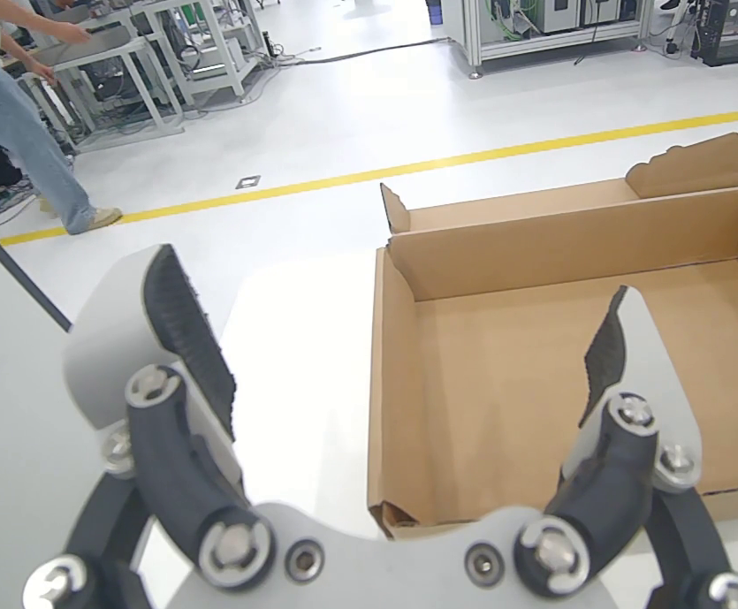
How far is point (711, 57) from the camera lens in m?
2.222

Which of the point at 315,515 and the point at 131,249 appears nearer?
the point at 315,515

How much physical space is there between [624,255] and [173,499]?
0.386m

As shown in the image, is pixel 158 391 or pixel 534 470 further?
pixel 534 470

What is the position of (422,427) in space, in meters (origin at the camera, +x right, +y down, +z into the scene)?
(0.037, 0.083, 0.291)

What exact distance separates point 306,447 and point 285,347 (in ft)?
0.339

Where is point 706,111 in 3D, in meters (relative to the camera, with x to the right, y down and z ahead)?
(1.712, -0.969, 1.914)

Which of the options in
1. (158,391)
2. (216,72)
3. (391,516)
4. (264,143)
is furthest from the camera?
(216,72)

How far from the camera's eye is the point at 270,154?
2546 millimetres

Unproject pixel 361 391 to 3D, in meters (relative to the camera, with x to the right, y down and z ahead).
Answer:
(-0.006, 0.070, 0.351)

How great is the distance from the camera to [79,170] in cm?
304.3

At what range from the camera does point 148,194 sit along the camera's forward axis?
2504mm

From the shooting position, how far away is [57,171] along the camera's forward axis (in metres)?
2.059

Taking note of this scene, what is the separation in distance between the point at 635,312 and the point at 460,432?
8.09 inches

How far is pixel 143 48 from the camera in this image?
9.801ft

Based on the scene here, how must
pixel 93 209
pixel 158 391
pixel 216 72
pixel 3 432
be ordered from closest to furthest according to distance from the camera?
pixel 158 391
pixel 3 432
pixel 93 209
pixel 216 72

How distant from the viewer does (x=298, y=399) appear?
0.356m

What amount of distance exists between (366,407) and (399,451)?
100mm

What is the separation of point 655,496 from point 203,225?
7.376 ft

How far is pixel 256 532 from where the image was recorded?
63mm

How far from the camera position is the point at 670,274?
1.137ft

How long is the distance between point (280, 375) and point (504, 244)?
225 millimetres

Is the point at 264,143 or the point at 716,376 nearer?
the point at 716,376
